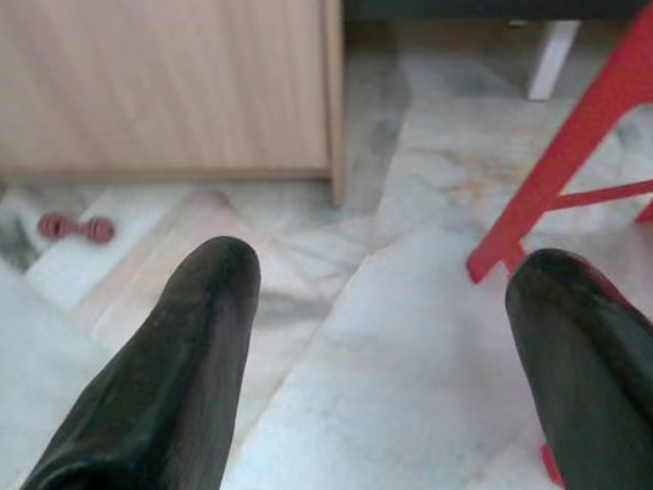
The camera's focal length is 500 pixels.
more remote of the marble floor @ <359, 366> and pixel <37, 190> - pixel <37, 190>
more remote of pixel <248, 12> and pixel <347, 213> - pixel <347, 213>
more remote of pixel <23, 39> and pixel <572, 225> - pixel <572, 225>
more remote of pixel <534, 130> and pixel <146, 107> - pixel <534, 130>
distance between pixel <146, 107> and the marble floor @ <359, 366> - 0.437 m
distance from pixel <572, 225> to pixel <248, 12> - 0.587 m
